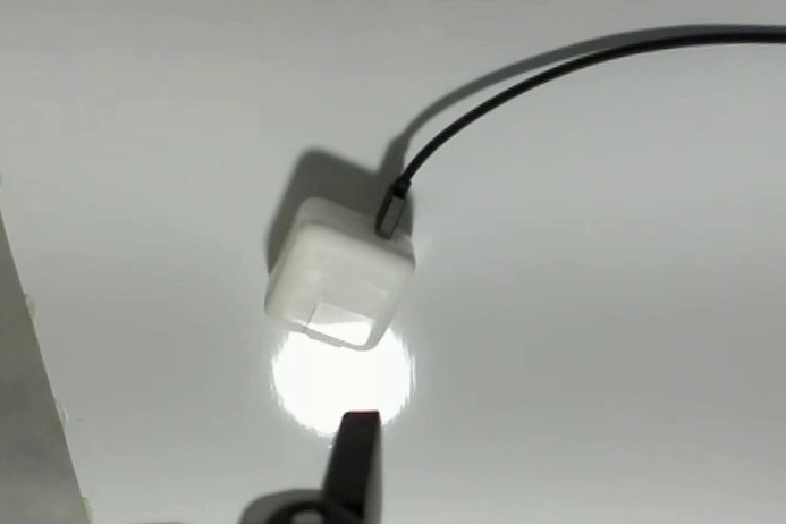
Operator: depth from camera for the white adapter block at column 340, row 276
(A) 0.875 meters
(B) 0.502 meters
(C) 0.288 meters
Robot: (C)
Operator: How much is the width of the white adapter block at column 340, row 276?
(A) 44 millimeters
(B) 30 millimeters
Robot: (A)
